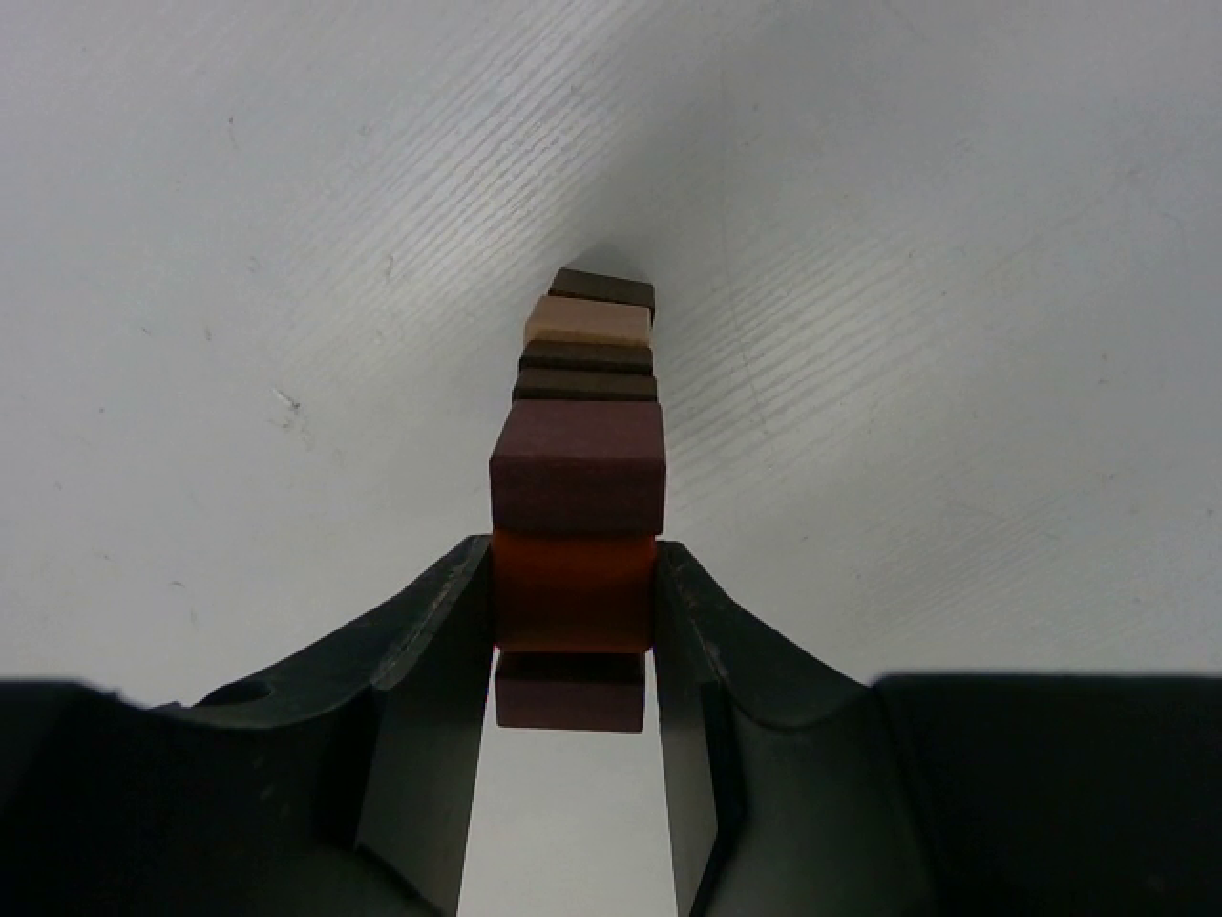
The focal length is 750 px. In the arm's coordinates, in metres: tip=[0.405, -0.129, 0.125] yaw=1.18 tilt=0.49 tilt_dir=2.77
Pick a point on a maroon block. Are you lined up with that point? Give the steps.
Maroon block: pixel (579, 482)
Going straight down, the gripper lands at: (575, 555)
Error right in the picture ≈ 0.001 m
Error up in the picture ≈ 0.020 m
Picture right, in the arm's axes = (cos(yaw), sin(yaw)) = (cos(1.18), sin(1.18)) = (0.381, 0.925)
Picture up, in the arm's axes = (-sin(yaw), cos(yaw)) = (-0.925, 0.381)
Move = error right · picture right + error up · picture up = 0.001 · (0.381, 0.925) + 0.020 · (-0.925, 0.381) = (-0.018, 0.009) m
Target = tip + move = (0.405, -0.129) + (-0.018, 0.009) = (0.387, -0.120) m
Length of the move = √((-0.018)² + 0.009²) = 0.02012 m
Lined up (within 0.02 m)? 0.02012 ≥ 0.02, so no
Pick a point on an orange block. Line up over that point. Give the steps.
Orange block: pixel (573, 572)
Going straight down, the gripper lands at: (575, 555)
Error right in the picture ≈ 0.001 m
Error up in the picture ≈ 0.004 m
Picture right, in the arm's axes = (cos(yaw), sin(yaw)) = (cos(1.18), sin(1.18)) = (0.381, 0.925)
Picture up, in the arm's axes = (-sin(yaw), cos(yaw)) = (-0.925, 0.381)
Move = error right · picture right + error up · picture up = 0.001 · (0.381, 0.925) + 0.004 · (-0.925, 0.381) = (-0.003, 0.002) m
Target = tip + move = (0.405, -0.129) + (-0.003, 0.002) = (0.402, -0.127) m
Length of the move = √((-0.003)² + 0.002²) = 0.004 m
Lined up to begin with (within 0.02 m)? 0.004 < 0.02, so yes
